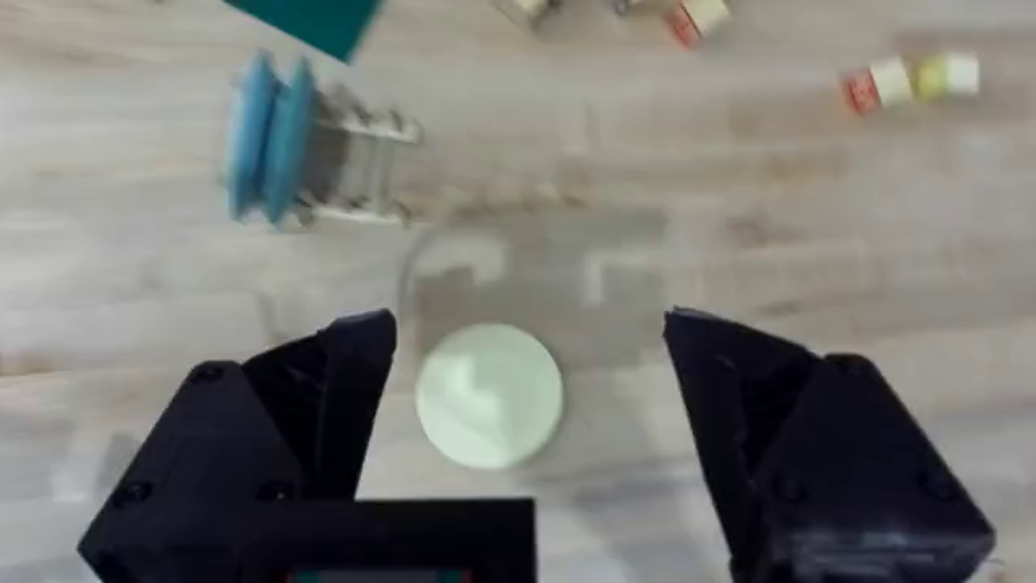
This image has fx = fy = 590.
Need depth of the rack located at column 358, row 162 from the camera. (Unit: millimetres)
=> 462 millimetres
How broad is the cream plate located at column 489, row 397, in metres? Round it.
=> 0.12 metres
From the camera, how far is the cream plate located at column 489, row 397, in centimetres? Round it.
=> 47 centimetres
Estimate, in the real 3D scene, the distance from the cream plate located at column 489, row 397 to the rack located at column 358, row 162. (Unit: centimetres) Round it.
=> 21 centimetres
